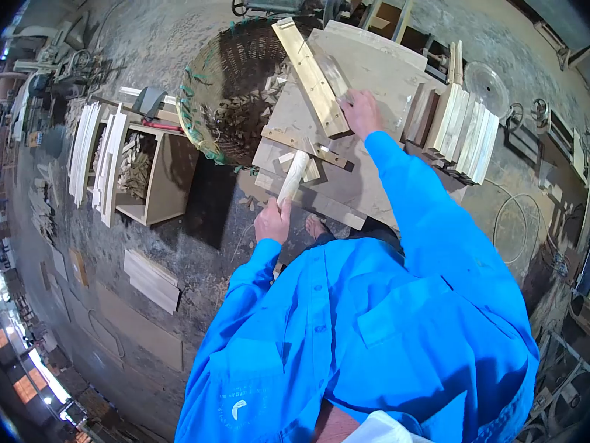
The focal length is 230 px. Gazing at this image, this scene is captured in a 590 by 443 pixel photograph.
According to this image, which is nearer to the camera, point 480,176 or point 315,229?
point 480,176

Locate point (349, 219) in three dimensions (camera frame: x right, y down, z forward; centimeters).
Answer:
(15.5, -0.6, 63.7)

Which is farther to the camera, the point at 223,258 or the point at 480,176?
the point at 223,258

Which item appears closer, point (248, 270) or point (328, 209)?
point (248, 270)

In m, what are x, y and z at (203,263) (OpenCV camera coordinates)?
(-0.722, 0.332, 1.668)

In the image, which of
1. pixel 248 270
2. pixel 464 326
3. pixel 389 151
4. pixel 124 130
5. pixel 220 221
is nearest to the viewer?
pixel 464 326

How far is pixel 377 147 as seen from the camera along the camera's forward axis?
44.5cm

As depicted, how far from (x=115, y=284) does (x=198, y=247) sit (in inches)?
56.88

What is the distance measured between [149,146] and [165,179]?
30.1 centimetres

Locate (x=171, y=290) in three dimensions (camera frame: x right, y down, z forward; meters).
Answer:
(-1.133, 0.623, 1.791)

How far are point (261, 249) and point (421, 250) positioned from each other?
37.2 cm

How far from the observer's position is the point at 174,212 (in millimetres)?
1502

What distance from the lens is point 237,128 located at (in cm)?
129.1

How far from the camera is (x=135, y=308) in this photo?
1969mm

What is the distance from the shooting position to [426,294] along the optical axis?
0.730ft

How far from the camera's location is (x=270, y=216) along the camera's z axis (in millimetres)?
583

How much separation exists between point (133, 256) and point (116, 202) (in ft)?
2.675

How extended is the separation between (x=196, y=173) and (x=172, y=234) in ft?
1.895

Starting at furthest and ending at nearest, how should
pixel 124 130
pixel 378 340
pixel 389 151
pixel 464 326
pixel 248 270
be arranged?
pixel 124 130, pixel 248 270, pixel 389 151, pixel 378 340, pixel 464 326

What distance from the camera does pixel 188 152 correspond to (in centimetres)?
133.5

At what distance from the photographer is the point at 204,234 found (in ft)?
5.276

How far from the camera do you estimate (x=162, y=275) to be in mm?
1780

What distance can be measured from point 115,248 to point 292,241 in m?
1.927
